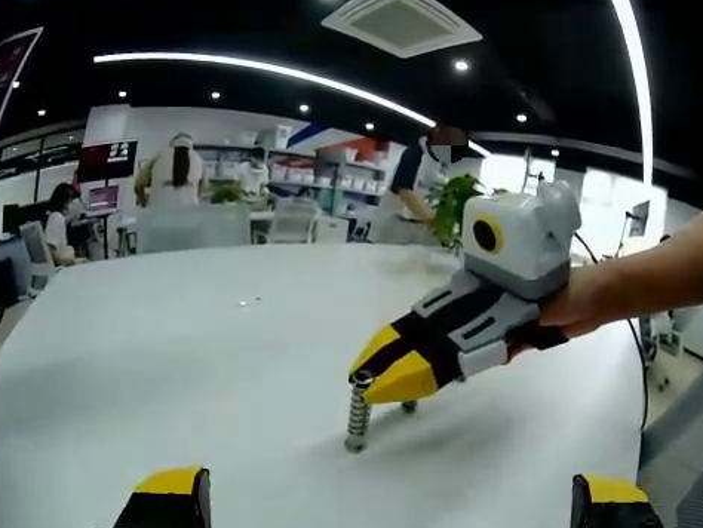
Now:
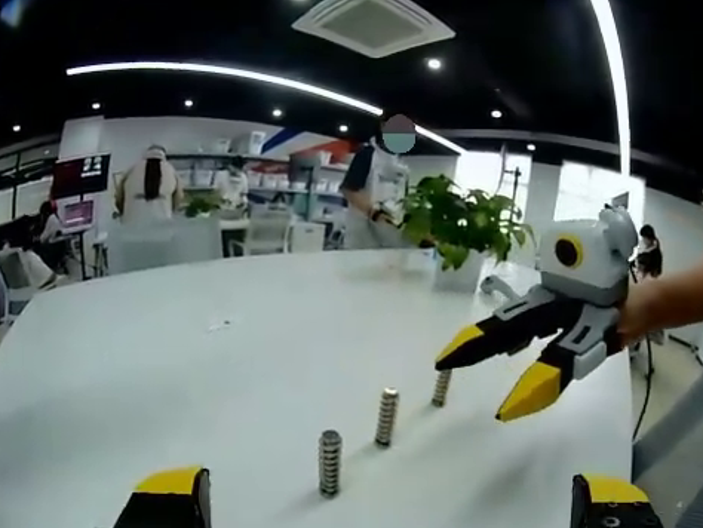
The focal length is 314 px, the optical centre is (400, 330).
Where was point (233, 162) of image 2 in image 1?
[254, 154]
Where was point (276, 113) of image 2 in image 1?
[303, 108]
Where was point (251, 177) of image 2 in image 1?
[275, 170]
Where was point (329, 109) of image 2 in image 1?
[356, 106]
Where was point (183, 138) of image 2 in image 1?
[209, 129]
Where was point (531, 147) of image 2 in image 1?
[555, 153]
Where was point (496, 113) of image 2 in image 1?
[521, 117]
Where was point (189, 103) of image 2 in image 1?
[216, 95]
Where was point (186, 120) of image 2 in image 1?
[212, 112]
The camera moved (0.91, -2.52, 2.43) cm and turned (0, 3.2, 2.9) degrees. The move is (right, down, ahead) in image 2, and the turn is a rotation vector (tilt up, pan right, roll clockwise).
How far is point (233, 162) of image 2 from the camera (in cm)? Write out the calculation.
Match in image 1: (254, 154)
Lens distortion: too large to triangulate
Depth by eye ≈ 352.8 cm
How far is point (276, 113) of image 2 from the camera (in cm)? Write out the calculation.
Match in image 1: (303, 108)
Lens distortion: too large to triangulate
Depth by eye ≈ 367.1 cm
